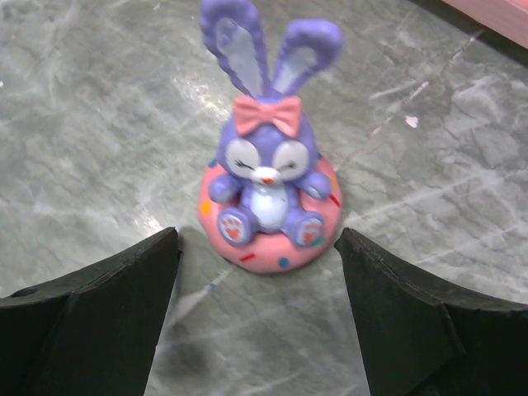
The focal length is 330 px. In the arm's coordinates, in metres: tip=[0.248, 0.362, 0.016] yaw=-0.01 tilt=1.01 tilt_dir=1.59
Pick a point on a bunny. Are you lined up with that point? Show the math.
Bunny: at (268, 156)
Where the gripper would land, going straight down: (258, 236)
Gap right in the image ~ 0.007 m
Gap up in the image ~ 0.026 m
Image right, in the arm's axes = (cos(yaw), sin(yaw)) = (cos(-0.01), sin(-0.01)) = (1.000, -0.010)
Image up, in the arm's axes = (-sin(yaw), cos(yaw)) = (0.010, 1.000)
Move = gap right * image right + gap up * image up = 0.007 * (1.000, -0.010) + 0.026 * (0.010, 1.000) = (0.007, 0.026) m
Target = tip + move = (0.248, 0.362) + (0.007, 0.026) = (0.255, 0.388) m
Distance to move = sqrt(0.007**2 + 0.026**2) = 0.027 m
Lined up (within 0.02 m)? 0.027 >= 0.02, so no
